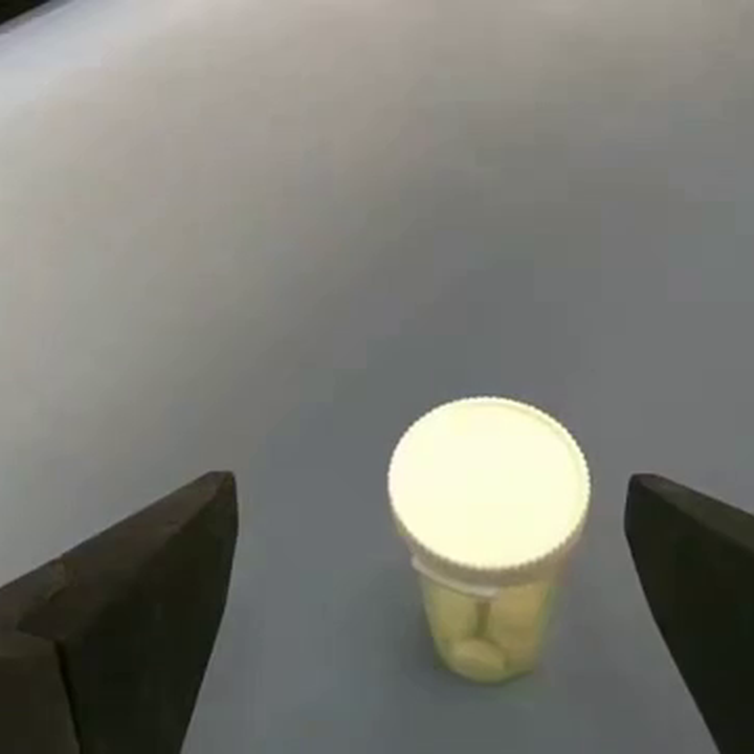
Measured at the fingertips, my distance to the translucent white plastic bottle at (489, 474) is 19 mm.
